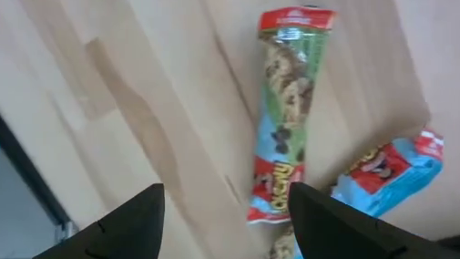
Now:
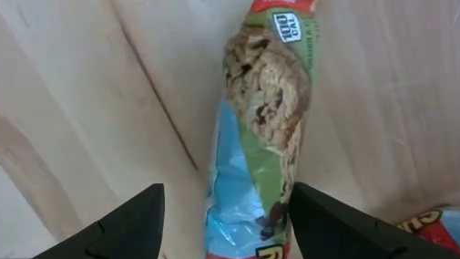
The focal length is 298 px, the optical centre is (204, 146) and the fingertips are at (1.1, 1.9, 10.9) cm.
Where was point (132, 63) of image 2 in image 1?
[218, 56]
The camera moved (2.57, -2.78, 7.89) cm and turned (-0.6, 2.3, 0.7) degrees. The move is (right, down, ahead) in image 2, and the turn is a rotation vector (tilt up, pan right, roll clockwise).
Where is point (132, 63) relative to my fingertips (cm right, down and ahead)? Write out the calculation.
Same point in image 1: (218, 56)
Lens distortion: small
Without the rotation = (218, 56) rotated by (0.6, -2.3, -0.7) degrees = (205, 53)
Shift in x = 205 - 132 = 73 px
Pixels from centre = 205 - 204 = 1 px
Depth = (focal length * move right - pixels from centre * move ahead) / shift = (298 * 2.57 - 1 * 7.89) / 73 = (765.86 - 7.89) / 73 = 757.97 / 73 = 10.4 cm
Right of the camera = (x - centre x) * depth / focal length = (132 - 204) * 10.4 / 298 = -2.5 cm
Down from the camera = (y - centre y) * depth / focal length = (63 - 146) * 10.4 / 298 = -2.9 cm
Offset = (right, down, depth) - fingertips = (-2.5, -2.9, 10.4) - (1.1, 1.9, 10.9) = (-3.6, -4.8, -0.5) cm
Is that point where the fingertips would close? no
